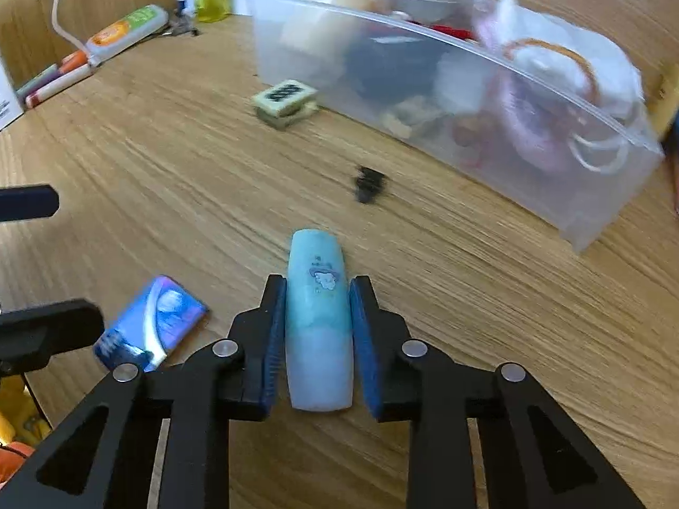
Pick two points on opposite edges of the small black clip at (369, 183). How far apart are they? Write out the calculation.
Real size: about 1.9 cm
Edges: (363, 203), (374, 169)
Size in pixels = sqrt((374 - 363)^2 + (203 - 169)^2) = 36 px
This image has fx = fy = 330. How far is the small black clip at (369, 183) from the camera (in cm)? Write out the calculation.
Depth = focal length * real size / size in pixels = 330 * 1.9 / 36 = 17.4 cm
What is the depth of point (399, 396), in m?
0.07
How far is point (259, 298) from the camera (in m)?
0.13
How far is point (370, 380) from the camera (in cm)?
7.4
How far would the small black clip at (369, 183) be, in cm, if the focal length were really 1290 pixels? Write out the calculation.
Depth = focal length * real size / size in pixels = 1290 * 1.9 / 36 = 68.1 cm
